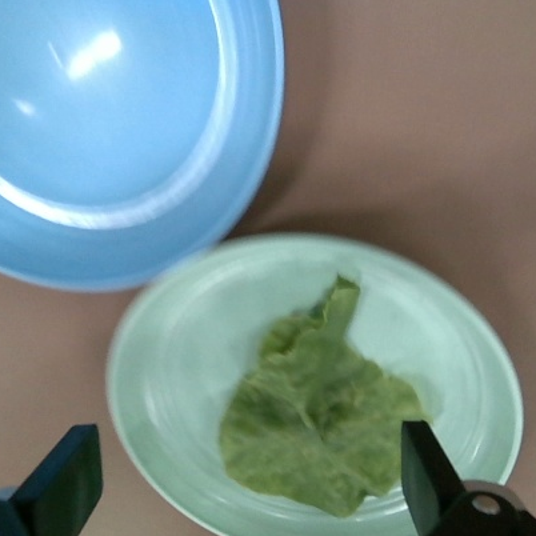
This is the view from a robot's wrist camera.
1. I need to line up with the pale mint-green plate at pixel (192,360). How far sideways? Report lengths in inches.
Left: 1.4 in
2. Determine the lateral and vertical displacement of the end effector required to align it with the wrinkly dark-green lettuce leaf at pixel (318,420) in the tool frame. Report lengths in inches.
Right: 1.1 in; down: 1.5 in
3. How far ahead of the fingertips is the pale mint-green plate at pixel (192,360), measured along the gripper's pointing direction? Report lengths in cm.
8.9 cm
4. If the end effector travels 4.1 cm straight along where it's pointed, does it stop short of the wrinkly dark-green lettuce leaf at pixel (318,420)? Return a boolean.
True
